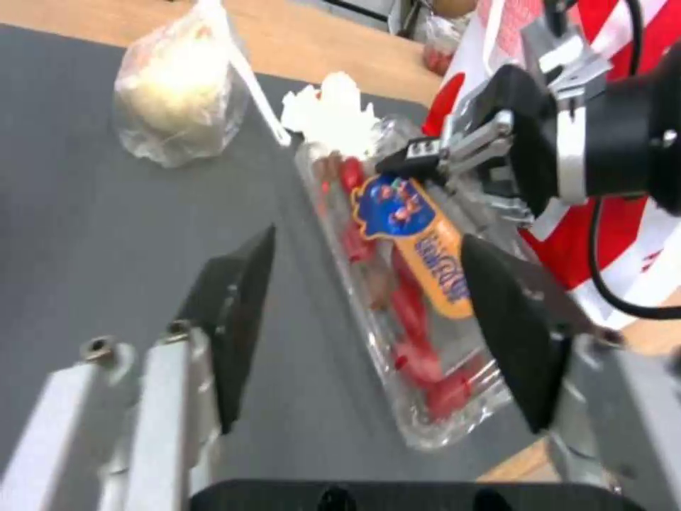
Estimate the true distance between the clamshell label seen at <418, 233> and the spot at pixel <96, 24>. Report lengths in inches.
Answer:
15.8in or so.
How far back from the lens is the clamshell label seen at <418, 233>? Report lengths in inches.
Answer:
8.8in, roughly.
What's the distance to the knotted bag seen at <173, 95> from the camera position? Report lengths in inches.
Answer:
About 10.0in.
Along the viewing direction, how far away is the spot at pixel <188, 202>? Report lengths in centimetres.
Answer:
About 26.3cm from the camera.
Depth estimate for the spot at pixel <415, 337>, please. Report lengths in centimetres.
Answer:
20.5cm or so.
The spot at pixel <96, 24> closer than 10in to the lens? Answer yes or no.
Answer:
No.
